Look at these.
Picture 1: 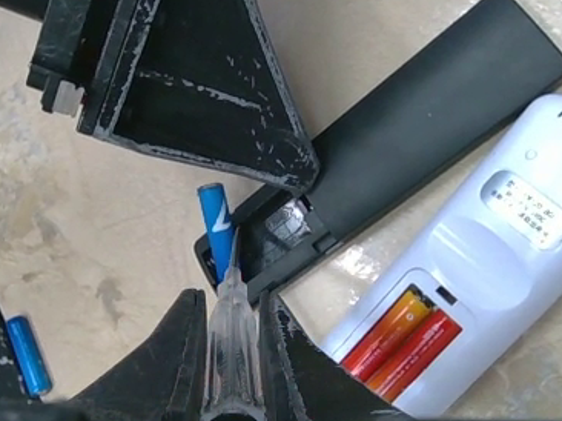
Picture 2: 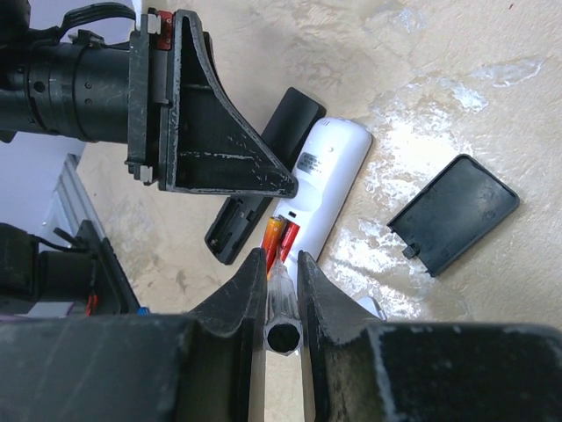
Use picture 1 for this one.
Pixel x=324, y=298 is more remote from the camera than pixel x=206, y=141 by 4 cm.
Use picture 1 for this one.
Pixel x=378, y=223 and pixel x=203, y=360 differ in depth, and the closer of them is pixel x=203, y=360.
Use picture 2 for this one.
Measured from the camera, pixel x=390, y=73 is 22 cm away.
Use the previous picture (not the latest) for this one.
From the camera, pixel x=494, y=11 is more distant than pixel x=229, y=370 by 9 cm.
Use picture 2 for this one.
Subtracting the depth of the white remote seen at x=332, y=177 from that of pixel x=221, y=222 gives 8 cm.
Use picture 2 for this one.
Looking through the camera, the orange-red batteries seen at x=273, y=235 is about 22 cm away.
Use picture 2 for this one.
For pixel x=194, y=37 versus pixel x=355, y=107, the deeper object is pixel x=355, y=107.
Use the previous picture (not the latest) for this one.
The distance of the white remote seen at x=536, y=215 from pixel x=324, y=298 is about 8 cm.
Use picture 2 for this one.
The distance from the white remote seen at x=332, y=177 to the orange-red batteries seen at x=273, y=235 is 5 cm.
